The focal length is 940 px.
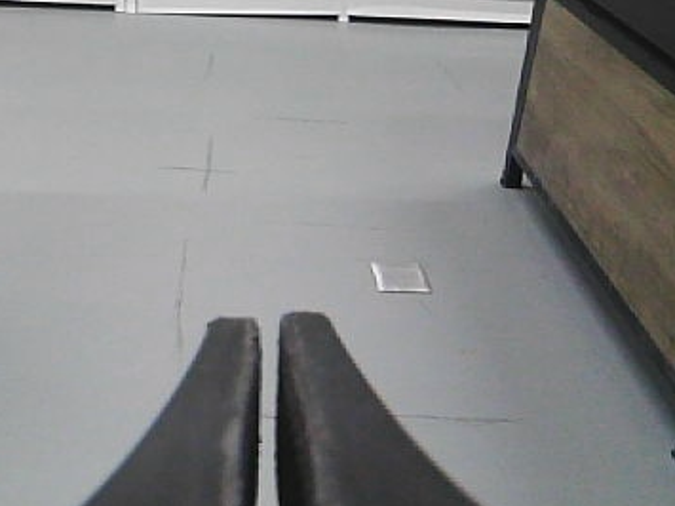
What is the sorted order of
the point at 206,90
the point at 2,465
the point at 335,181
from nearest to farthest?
the point at 2,465 < the point at 335,181 < the point at 206,90

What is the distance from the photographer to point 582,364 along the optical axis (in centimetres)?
186.3

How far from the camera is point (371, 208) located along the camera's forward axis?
7.840ft

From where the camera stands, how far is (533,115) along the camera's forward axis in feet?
7.719

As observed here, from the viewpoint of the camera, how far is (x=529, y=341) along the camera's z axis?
1913 mm

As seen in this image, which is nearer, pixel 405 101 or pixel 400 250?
pixel 400 250

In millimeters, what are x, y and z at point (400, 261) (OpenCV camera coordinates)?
(139, 18, 2156)

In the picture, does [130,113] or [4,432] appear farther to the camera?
[130,113]

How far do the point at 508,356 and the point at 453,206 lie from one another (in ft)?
2.159

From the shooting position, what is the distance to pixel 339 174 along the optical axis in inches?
100.87

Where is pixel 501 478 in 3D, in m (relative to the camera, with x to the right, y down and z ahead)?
(0.254, 0.351, 1.568)

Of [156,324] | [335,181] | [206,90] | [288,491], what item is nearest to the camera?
[288,491]

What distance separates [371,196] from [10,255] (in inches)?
36.04

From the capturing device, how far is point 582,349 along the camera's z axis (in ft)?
6.260

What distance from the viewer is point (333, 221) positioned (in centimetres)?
230.9

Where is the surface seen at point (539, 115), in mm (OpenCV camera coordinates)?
(487, -336, 2320)

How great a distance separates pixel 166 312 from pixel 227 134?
3.197ft

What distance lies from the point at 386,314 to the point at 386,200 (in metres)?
0.536

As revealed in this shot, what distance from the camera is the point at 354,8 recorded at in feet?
12.902

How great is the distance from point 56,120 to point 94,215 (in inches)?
25.14

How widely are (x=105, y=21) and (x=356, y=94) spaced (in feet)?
3.948

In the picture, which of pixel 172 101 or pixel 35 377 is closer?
pixel 35 377

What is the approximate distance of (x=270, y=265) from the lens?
2090mm
